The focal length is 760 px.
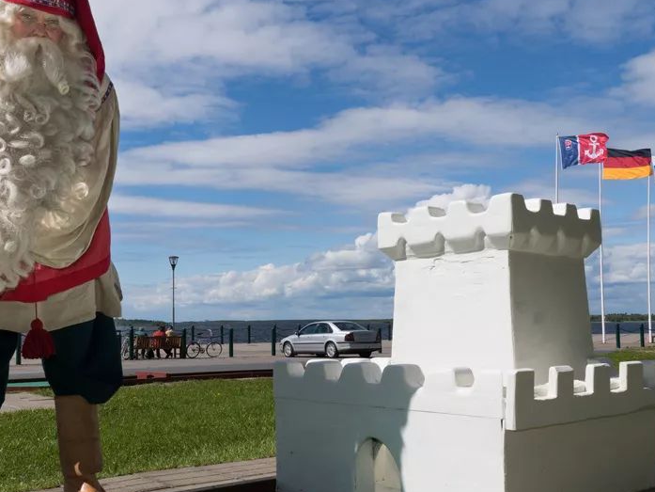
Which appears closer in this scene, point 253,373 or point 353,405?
point 353,405

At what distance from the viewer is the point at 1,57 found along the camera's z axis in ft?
12.6

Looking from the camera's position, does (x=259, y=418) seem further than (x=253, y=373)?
No

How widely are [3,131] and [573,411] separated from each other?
3304 mm

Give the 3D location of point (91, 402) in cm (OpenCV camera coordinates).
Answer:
(-139, 92, 439)

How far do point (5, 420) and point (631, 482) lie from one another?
685cm

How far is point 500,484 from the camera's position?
369 cm

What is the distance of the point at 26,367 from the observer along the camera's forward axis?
806 inches

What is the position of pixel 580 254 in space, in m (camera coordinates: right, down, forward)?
(1.54, 0.05, 4.79)

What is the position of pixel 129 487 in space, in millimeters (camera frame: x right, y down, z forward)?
(-1455, 1774, 5466)

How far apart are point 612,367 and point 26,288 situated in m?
3.34

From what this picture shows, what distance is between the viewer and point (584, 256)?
4861 mm

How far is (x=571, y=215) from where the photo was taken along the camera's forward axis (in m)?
4.62

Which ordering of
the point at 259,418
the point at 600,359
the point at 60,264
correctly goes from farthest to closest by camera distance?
1. the point at 259,418
2. the point at 600,359
3. the point at 60,264

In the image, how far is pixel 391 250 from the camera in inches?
190

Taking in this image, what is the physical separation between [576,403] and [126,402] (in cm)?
795

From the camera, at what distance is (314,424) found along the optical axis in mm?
4582

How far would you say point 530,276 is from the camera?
4.38m

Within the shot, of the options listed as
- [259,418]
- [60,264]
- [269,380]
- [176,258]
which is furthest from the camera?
[176,258]

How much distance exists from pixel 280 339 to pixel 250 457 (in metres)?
27.8

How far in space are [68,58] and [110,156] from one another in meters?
0.57

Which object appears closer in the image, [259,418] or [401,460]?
[401,460]

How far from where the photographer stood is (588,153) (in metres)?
29.0
